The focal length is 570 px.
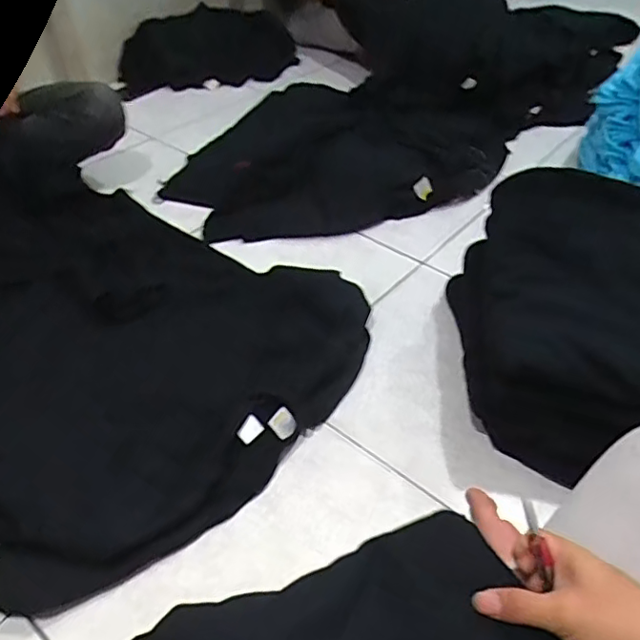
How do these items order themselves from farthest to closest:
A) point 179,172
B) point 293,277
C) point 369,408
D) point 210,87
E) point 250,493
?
point 210,87
point 179,172
point 293,277
point 369,408
point 250,493

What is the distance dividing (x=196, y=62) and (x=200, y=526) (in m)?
1.307

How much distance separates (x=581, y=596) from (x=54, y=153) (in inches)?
40.94

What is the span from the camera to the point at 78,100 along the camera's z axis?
3.314 ft

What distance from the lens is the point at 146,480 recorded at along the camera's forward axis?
692 mm

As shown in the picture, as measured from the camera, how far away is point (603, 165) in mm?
1123

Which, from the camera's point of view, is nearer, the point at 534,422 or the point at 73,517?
the point at 73,517

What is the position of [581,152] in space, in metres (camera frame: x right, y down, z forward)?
(0.540, -0.347, 1.176)

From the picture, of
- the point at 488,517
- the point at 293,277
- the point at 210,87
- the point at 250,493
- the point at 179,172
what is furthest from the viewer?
the point at 210,87

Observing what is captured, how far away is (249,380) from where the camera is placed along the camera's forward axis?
0.789 metres

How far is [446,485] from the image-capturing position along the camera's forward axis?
717 millimetres

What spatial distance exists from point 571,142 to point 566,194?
0.485 meters

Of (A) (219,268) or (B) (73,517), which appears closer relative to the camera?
(B) (73,517)

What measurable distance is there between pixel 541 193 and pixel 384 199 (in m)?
0.450

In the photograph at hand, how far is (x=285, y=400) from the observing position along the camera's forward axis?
0.777 m

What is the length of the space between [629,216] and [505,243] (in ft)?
0.627

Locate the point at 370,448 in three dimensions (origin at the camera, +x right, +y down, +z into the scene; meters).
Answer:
(0.067, 0.170, 0.750)

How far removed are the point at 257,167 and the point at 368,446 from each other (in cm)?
87.8

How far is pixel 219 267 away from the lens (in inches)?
39.49

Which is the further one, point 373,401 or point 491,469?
point 373,401

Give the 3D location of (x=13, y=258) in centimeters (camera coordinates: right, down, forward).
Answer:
(-53.8, -10.9, 99.0)

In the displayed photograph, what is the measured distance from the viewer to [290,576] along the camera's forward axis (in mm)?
630

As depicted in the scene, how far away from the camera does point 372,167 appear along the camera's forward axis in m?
1.151
